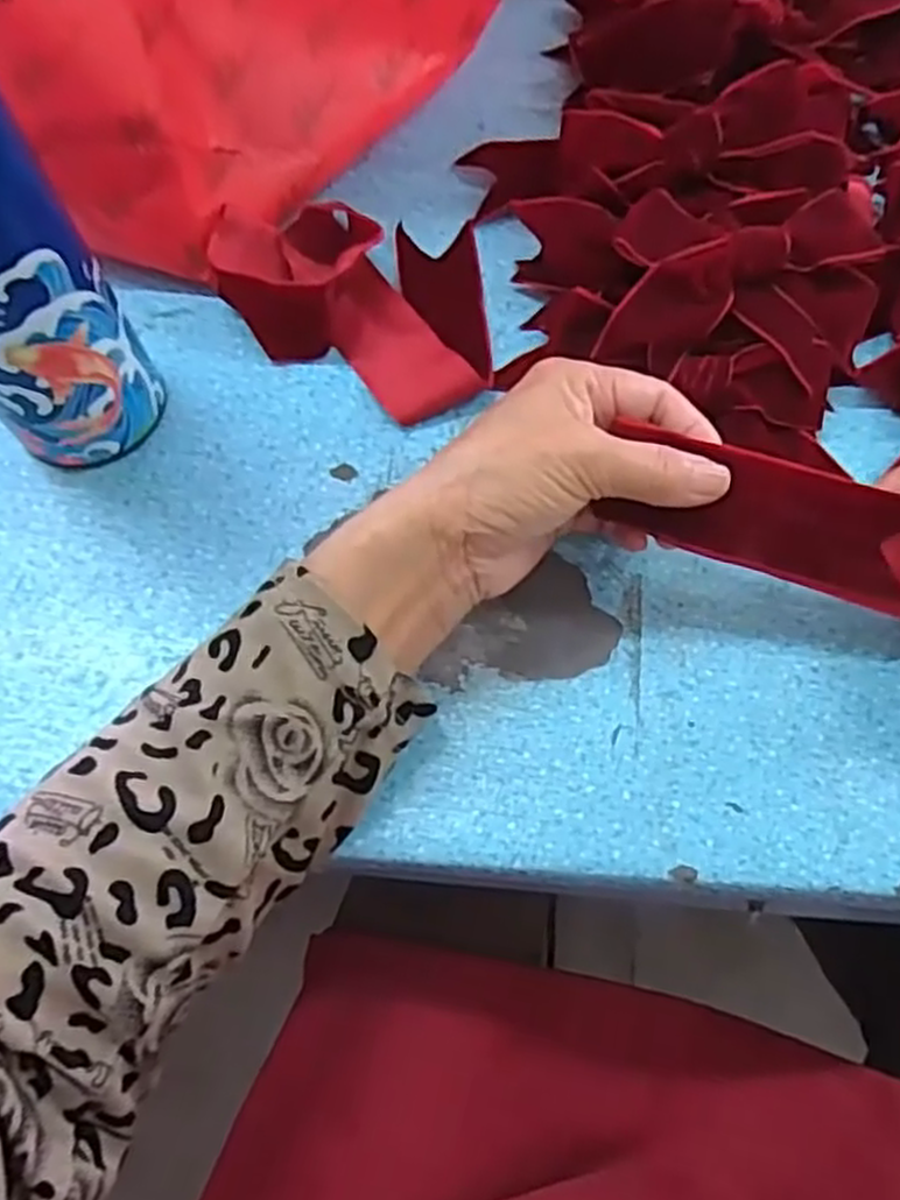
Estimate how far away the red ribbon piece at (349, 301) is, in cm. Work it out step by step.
Edge pixels: (217, 225), (488, 384)
Physical size ≈ 14.1 cm
Size in pixels = √((488 - 217)² + (384 - 225)²) = 314 px
Focal length ≈ 870 px
Depth = focal length · physical size / size in pixels = 870 · 14.1 / 314 = 39.1 cm
